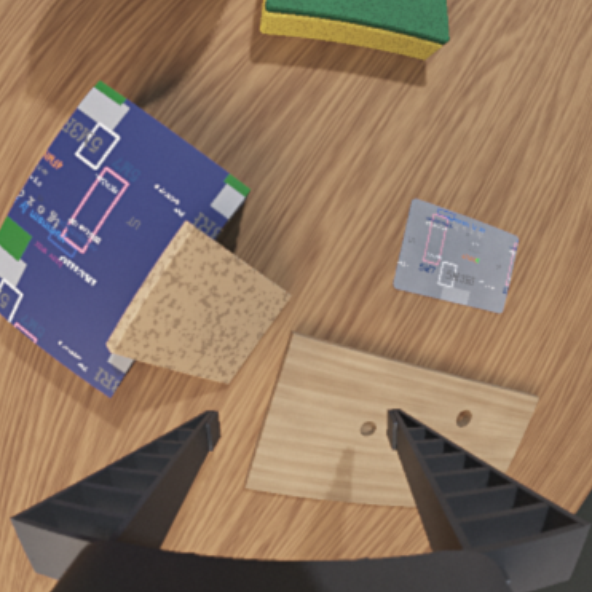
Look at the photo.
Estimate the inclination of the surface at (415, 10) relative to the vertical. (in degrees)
90°.
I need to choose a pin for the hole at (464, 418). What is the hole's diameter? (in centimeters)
1.3 cm.
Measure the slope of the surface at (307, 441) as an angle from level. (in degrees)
0°.
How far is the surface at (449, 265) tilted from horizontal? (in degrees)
0°.
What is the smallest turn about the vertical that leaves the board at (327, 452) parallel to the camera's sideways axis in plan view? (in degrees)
18°.
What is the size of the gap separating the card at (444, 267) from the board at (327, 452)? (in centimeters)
4.0 cm.
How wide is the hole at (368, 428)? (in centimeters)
1.0 cm.
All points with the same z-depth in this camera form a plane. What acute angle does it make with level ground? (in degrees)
13°.
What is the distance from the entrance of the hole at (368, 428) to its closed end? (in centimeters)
0.5 cm.
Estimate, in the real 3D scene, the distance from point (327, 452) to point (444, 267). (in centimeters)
13.1 cm.
